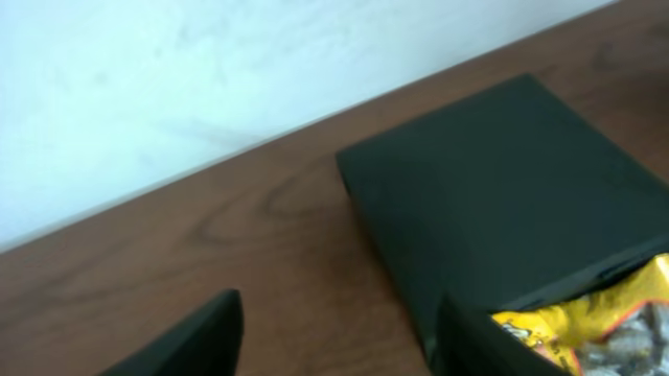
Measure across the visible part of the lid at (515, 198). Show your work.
Real size: about 20.4 cm
Edge pixels: (380, 255), (626, 153)
Size in the image = sqrt((626 - 380)^2 + (255 - 153)^2) = 266 px
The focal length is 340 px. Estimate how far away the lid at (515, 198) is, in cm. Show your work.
Distance = focal length * real size / size in the image = 340 * 20.4 / 266 = 26.1 cm
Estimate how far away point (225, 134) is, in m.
0.463
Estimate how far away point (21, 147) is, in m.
0.393
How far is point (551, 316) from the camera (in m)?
0.229
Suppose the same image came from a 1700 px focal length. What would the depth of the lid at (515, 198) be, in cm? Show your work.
Distance = focal length * real size / size in the image = 1700 * 20.4 / 266 = 130.4 cm
